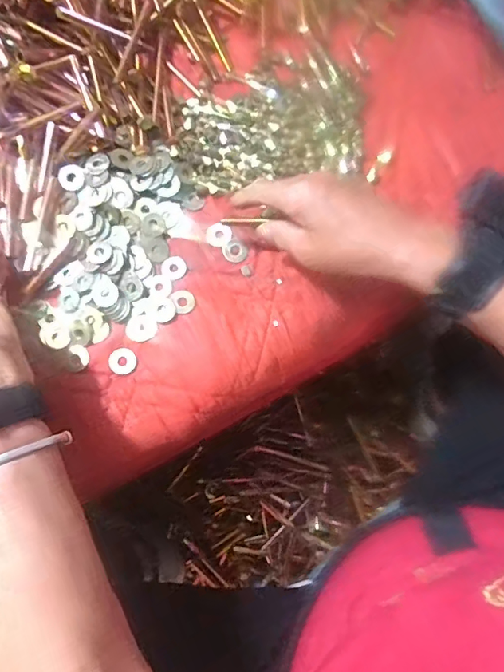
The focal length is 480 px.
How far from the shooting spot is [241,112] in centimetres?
46.1

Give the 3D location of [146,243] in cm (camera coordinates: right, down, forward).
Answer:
(-9.5, -8.3, 43.4)

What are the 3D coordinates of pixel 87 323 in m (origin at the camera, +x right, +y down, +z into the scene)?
(-0.140, -0.010, 0.412)

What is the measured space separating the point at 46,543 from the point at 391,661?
0.208 metres

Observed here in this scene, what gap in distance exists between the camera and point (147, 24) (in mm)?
459

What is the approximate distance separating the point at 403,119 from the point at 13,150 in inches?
14.49

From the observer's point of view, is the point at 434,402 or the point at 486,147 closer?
the point at 486,147

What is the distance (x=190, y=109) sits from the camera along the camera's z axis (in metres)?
0.464

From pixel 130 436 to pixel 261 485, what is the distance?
316 millimetres

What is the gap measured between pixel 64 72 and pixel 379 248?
13.63 inches

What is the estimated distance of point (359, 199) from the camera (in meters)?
0.328

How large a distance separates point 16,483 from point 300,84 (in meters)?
0.420

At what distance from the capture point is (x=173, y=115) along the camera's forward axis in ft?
1.521

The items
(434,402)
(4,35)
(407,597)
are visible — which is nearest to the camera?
(407,597)

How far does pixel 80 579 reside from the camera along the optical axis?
27.9cm

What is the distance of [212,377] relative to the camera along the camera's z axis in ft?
1.347

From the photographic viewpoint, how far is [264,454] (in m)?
0.669

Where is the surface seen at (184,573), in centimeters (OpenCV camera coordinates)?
(-10.3, 36.4, 73.7)

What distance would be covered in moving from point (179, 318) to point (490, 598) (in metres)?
0.294

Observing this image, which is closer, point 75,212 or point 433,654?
point 433,654

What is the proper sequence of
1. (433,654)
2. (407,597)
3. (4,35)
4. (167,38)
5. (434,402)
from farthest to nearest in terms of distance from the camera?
(434,402)
(167,38)
(4,35)
(407,597)
(433,654)

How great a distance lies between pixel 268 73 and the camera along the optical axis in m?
0.476
